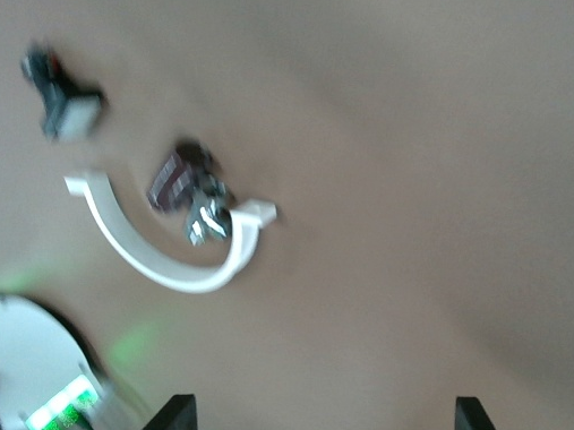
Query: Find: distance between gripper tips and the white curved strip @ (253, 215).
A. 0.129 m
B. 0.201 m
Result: B.
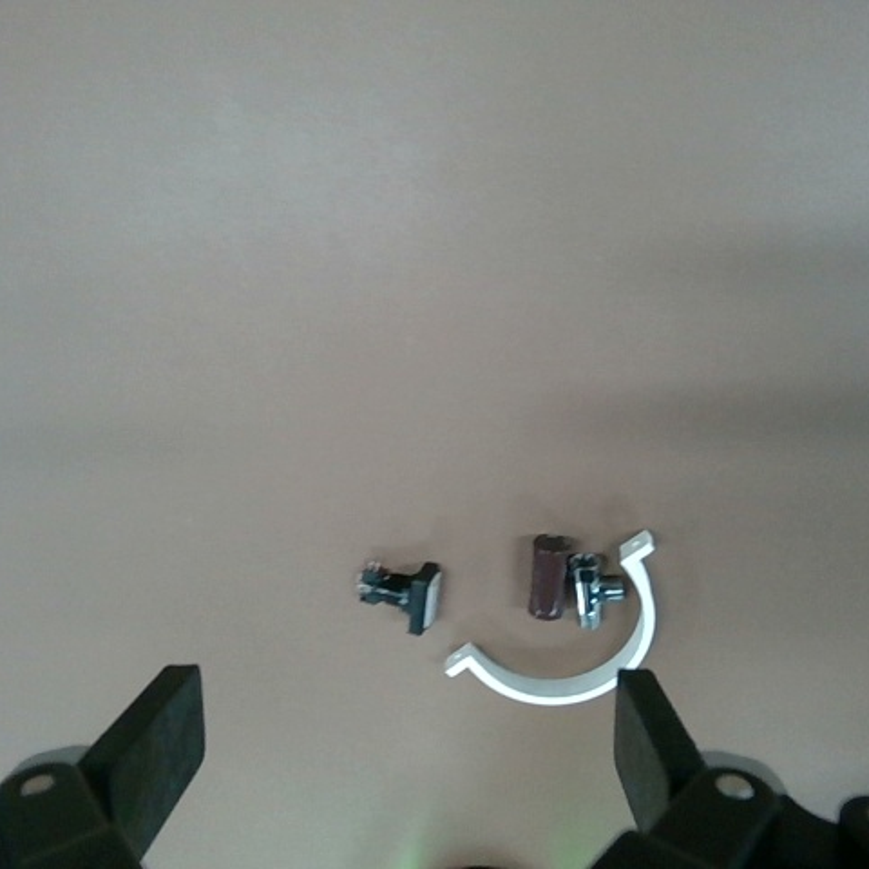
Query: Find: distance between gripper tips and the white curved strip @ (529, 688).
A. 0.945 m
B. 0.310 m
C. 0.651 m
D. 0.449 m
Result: D.
